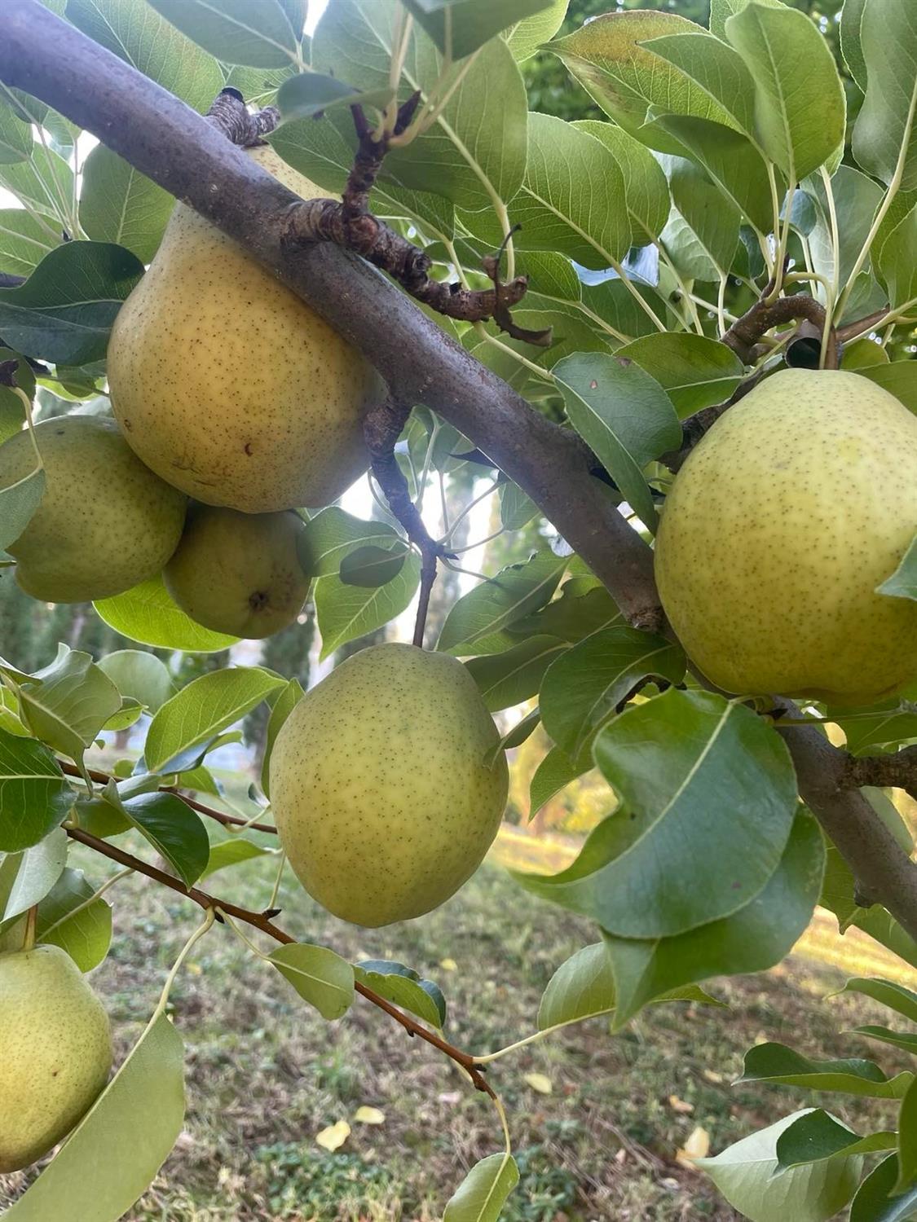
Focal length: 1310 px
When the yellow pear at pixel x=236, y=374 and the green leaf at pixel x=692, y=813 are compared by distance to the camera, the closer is the green leaf.
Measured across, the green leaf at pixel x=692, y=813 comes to 0.06 meters.
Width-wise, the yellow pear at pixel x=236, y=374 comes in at 0.07 meters.
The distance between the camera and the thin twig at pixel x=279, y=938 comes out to 0.52 meters.
